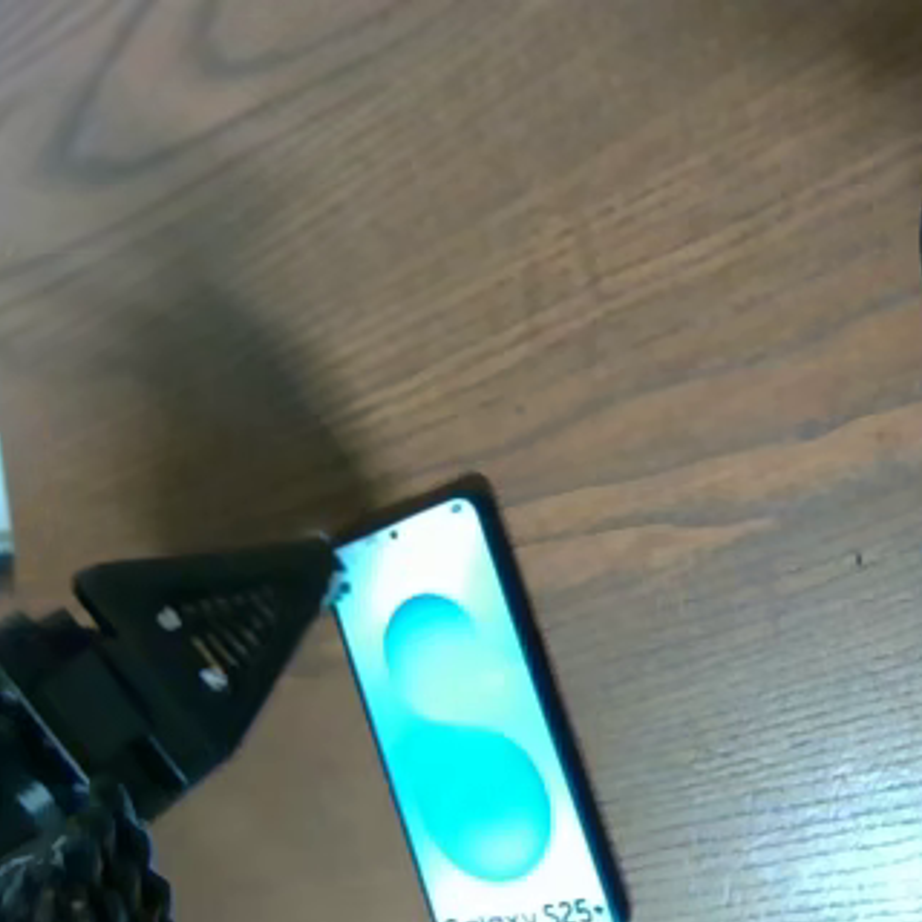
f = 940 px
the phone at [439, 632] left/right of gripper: Left
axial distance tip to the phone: 20.5 cm
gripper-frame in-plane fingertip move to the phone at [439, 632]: Left 5.3 cm and down 10.0 cm
